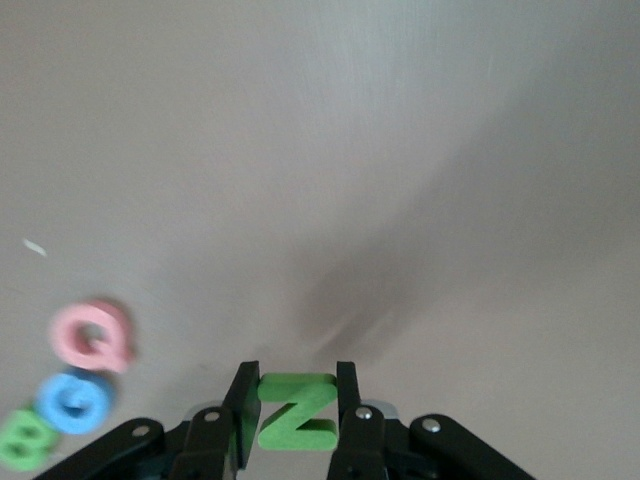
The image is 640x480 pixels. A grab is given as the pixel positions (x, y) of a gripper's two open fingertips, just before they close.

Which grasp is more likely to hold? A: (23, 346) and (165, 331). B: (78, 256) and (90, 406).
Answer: A

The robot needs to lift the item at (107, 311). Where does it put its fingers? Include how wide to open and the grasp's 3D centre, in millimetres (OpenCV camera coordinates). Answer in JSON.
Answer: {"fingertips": [[44, 328], [142, 339]], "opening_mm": 48, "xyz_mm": [-114, 46, 191]}

